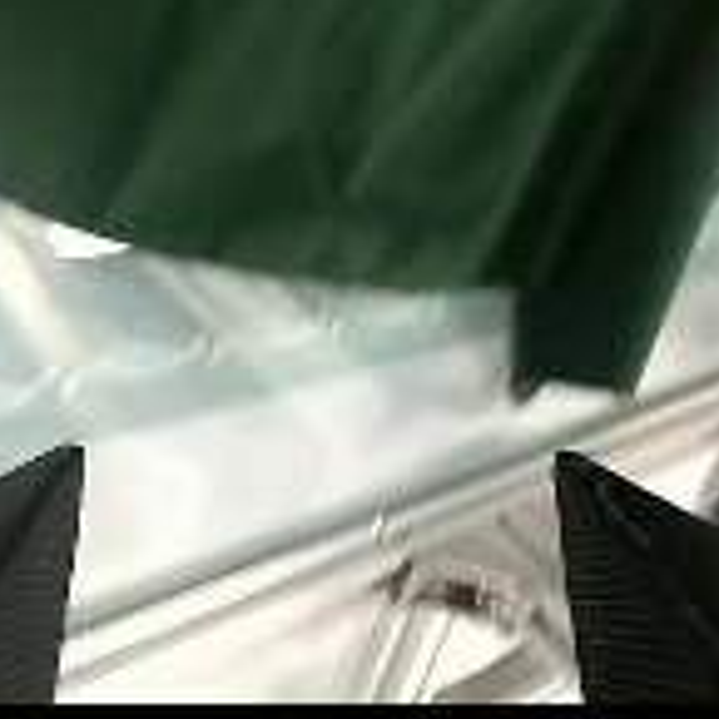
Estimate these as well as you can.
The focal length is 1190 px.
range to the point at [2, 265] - 20.8 centimetres.
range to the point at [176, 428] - 26.8 centimetres.
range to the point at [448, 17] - 24.8 centimetres.
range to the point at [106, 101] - 20.1 centimetres.
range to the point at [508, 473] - 39.7 centimetres.
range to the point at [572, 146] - 31.1 centimetres.
